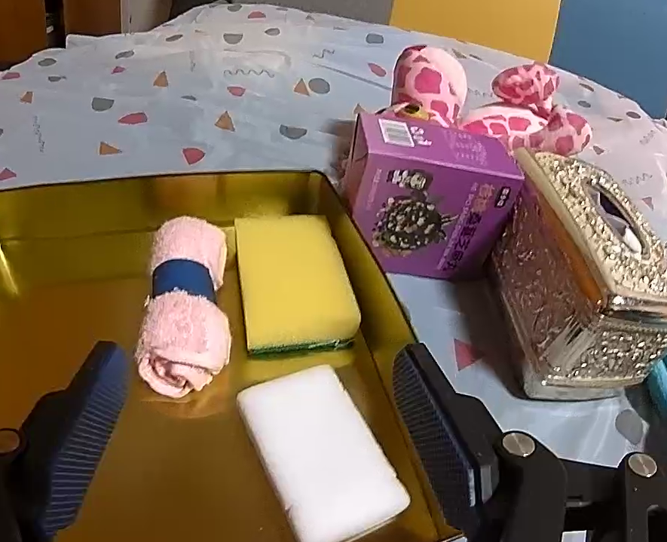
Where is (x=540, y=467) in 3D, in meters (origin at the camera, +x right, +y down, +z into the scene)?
(0.038, 0.035, 0.072)

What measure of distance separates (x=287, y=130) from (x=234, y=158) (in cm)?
8.4

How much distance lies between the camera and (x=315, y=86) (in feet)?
1.958

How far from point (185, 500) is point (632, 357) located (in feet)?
0.947

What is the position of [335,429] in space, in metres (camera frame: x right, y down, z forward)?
(0.003, 0.083, 0.234)

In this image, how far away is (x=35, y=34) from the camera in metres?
0.882

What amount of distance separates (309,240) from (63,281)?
0.182 meters

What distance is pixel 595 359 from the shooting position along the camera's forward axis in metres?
0.260

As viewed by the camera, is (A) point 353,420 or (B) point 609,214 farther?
(B) point 609,214

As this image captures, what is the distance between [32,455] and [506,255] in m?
0.325

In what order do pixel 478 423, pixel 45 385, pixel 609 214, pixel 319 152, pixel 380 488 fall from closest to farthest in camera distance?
pixel 478 423 → pixel 380 488 → pixel 45 385 → pixel 609 214 → pixel 319 152

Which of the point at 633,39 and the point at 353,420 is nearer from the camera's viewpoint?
the point at 353,420

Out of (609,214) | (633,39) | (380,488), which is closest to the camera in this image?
(380,488)

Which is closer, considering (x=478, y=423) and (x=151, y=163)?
(x=478, y=423)

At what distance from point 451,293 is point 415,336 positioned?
121 millimetres

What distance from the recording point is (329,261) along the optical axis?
30.9 cm

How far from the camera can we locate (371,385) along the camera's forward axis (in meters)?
0.283

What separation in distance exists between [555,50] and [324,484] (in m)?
1.027

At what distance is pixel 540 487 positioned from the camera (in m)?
0.067

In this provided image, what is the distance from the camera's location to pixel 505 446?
7.8 cm

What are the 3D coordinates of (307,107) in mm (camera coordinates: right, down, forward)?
(-29, -199, 542)

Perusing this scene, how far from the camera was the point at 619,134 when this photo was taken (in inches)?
25.49

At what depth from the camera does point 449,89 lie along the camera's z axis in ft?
1.254
